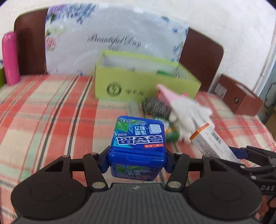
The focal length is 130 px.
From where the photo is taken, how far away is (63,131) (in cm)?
21.7

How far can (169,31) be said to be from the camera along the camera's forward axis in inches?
13.61

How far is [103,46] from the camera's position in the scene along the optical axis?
356 millimetres

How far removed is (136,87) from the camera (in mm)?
299

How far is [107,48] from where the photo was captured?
14.21 inches

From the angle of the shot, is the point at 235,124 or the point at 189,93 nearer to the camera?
the point at 189,93

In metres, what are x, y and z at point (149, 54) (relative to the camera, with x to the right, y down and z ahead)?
(0.045, -0.210, 0.395)

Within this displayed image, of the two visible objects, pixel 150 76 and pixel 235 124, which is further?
pixel 235 124

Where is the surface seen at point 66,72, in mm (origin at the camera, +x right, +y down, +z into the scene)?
(-246, -158, 387)

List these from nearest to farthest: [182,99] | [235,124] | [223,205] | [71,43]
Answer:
[223,205] < [182,99] < [71,43] < [235,124]

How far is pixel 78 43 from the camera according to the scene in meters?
0.328

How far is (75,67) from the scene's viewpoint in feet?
1.259

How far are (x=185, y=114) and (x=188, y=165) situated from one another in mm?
192

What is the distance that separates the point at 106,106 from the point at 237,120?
499mm

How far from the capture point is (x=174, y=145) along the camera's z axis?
0.831 feet

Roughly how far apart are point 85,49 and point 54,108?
221 mm

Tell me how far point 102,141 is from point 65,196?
179 millimetres

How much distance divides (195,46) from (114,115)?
0.392 meters

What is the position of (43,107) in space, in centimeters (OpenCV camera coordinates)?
(-21.7, -2.2, 24.4)

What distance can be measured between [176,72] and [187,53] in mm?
89

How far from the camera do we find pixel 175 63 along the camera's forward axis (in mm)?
420

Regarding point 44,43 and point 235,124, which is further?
point 235,124

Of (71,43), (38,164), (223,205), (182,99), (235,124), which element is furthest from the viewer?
(235,124)
